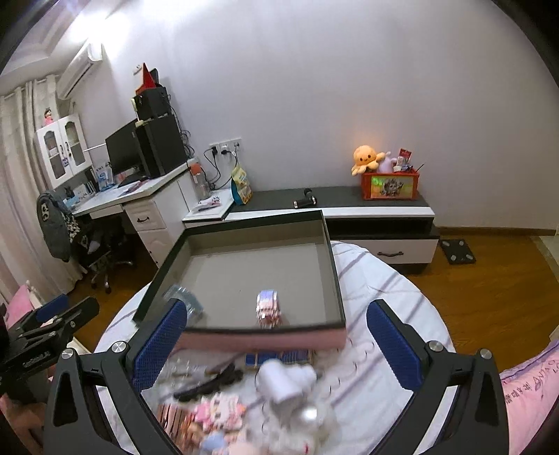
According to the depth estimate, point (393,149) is 108.2 centimeters from the camera.
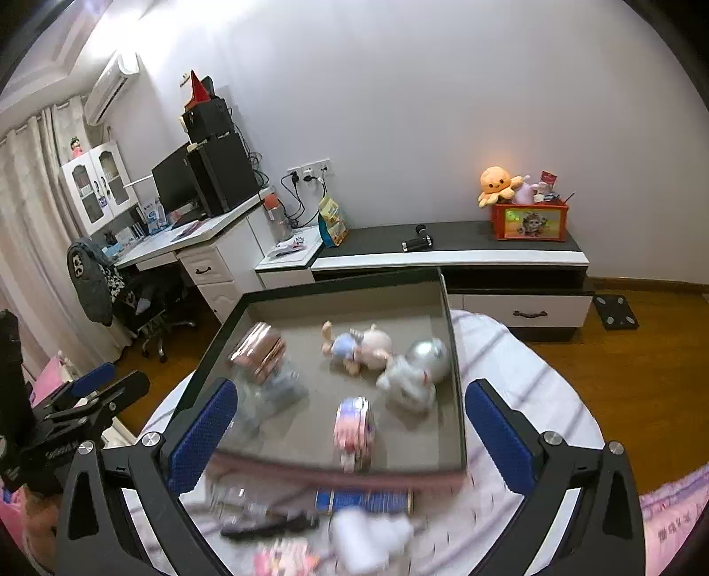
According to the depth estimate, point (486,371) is 24.4 centimeters from the camera.
